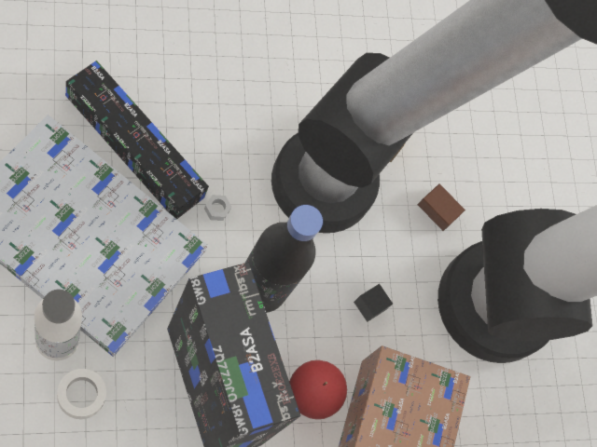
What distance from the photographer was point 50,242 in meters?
1.173

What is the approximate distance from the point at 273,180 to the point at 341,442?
0.997 feet

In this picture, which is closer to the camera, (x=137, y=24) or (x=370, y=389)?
(x=370, y=389)

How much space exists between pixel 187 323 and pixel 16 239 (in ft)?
0.750

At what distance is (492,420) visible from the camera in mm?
1233

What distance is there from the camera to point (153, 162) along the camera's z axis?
1204mm

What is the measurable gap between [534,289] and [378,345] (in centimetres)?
20.5

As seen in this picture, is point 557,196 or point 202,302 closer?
point 202,302

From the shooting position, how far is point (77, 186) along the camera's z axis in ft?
3.934

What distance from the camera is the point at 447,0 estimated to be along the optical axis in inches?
55.23

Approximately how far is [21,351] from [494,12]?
2.031ft

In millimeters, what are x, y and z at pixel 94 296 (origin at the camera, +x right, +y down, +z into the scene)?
(-216, 78, 1164)

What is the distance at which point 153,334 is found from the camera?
3.881 ft

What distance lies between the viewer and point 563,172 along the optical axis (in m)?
1.357

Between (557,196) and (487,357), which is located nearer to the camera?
(487,357)

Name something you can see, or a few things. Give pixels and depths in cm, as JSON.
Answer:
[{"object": "box", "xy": [135, 140], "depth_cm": 120.8}]

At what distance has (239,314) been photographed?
100.1 cm

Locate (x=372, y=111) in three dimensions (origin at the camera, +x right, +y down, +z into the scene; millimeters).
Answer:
(69, -104, 1020)
